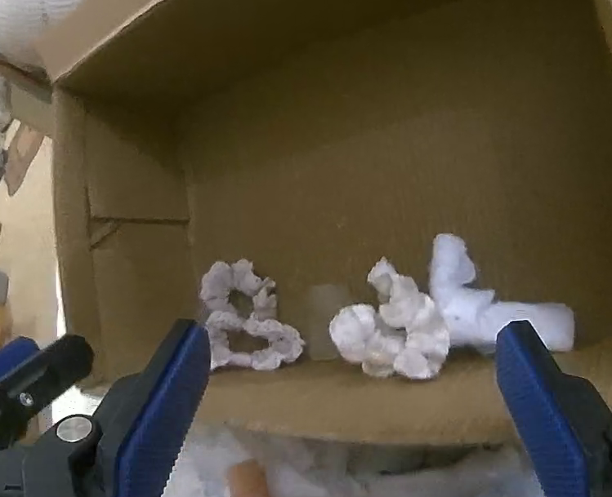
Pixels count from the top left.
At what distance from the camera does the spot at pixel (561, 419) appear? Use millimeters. Close to 77 mm.
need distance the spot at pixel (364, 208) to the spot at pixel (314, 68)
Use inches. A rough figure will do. Somewhere around 3 in.
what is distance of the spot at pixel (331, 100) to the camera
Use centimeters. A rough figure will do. About 27 cm.
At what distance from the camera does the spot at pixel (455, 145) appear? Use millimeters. Around 229 mm.
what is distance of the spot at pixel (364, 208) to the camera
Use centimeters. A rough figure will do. 26 cm or so.
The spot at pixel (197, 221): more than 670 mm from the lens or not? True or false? False
